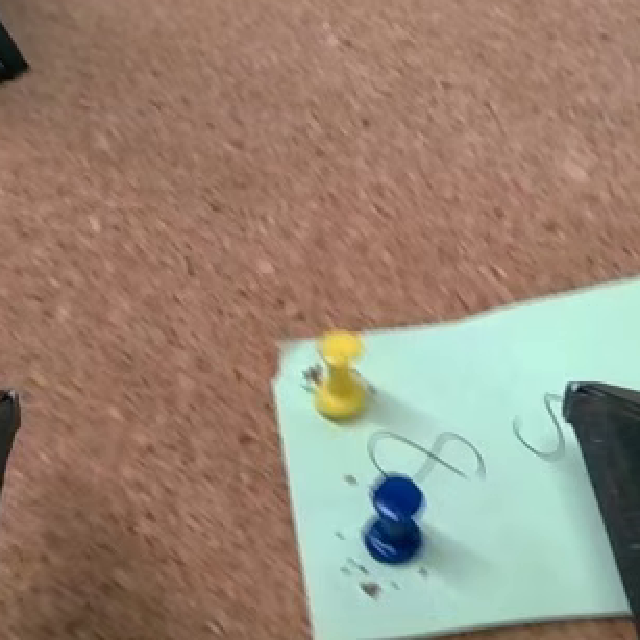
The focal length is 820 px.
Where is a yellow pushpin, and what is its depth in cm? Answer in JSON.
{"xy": [340, 376], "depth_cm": 12.1}
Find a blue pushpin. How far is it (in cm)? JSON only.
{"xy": [395, 518], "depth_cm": 10.8}
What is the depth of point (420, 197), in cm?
15.6
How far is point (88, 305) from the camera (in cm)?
14.7
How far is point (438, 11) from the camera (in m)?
0.197
